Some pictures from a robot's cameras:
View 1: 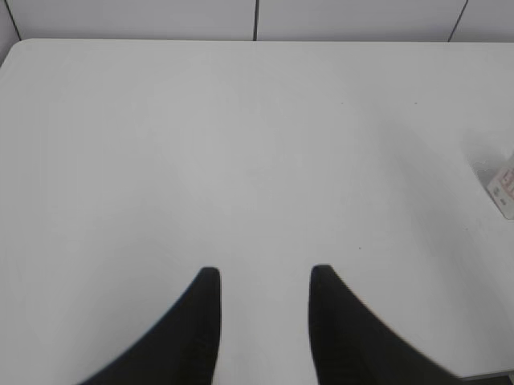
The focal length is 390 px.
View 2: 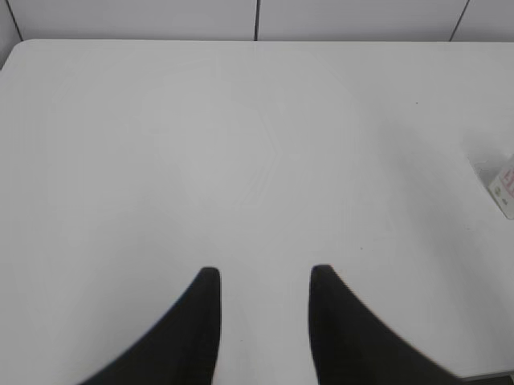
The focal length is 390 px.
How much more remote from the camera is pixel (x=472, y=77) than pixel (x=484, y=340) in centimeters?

about 28.9 cm

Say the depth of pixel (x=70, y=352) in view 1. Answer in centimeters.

about 32.0 cm

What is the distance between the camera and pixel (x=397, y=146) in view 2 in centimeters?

about 51.6 cm

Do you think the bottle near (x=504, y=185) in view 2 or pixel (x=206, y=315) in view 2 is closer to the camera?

pixel (x=206, y=315) in view 2

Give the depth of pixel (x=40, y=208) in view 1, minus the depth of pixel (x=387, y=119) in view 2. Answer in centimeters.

-13.9 cm

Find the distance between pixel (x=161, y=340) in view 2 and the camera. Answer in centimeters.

about 8.0 cm

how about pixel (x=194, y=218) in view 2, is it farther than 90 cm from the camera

no

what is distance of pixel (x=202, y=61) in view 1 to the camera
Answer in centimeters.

about 61.8 cm

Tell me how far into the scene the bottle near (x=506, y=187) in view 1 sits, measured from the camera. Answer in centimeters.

about 44.4 cm

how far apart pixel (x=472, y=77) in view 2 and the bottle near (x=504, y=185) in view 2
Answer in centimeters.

about 26.4 cm

